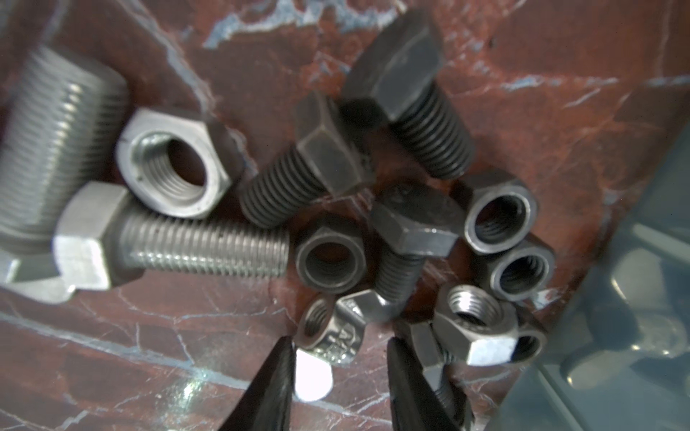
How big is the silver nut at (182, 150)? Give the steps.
Actual span ≈ 2.6 cm
Edge pixels: (150, 208), (202, 116)
Span in the image = √((202 - 150)² + (208 - 116)²) = 106 px
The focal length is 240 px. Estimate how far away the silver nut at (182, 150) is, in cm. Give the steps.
Depth = focal length × actual span / span in the image = 240 × 2.6 / 106 = 5.9 cm
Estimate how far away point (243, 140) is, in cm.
6.7
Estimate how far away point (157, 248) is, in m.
0.061
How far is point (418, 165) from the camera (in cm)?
7.2
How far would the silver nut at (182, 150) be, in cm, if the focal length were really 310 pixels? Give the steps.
Depth = focal length × actual span / span in the image = 310 × 2.6 / 106 = 7.6 cm
